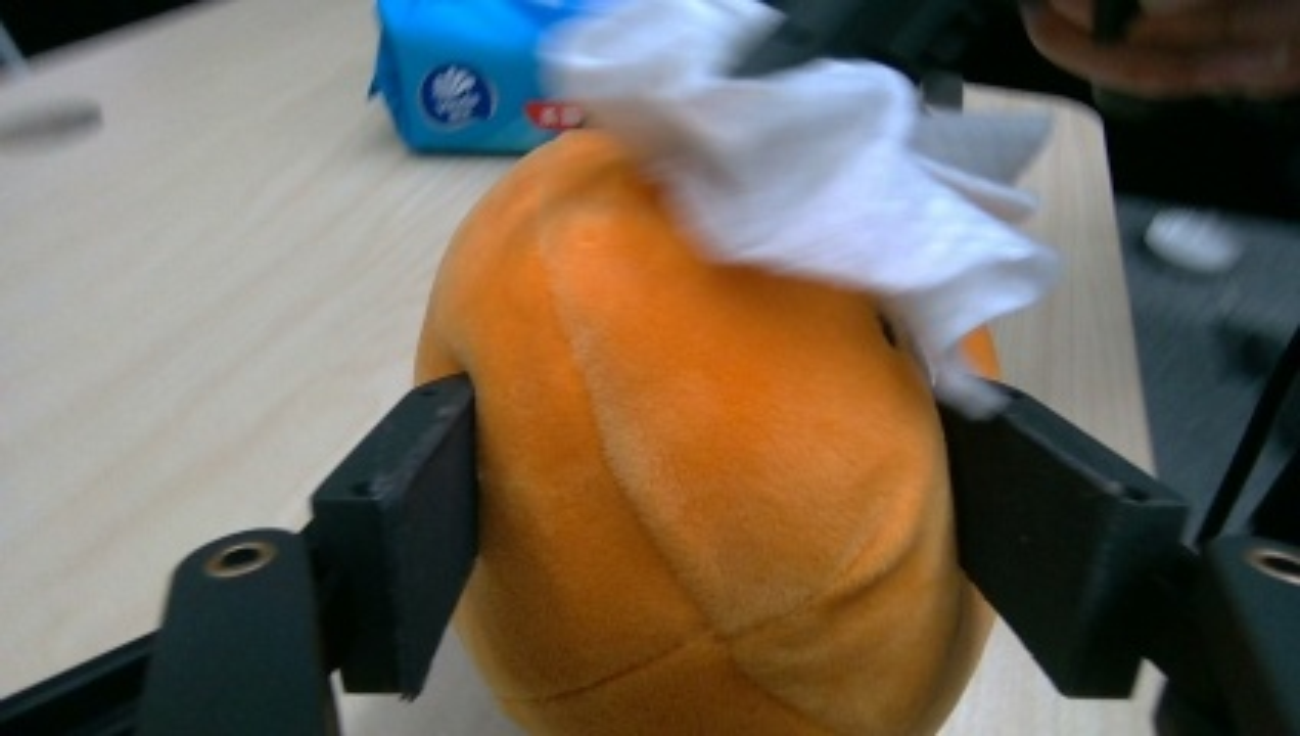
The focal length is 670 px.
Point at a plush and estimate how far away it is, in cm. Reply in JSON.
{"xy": [718, 590], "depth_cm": 7.1}
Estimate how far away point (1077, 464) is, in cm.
6.8
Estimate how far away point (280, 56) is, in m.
0.414
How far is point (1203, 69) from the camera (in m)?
0.144
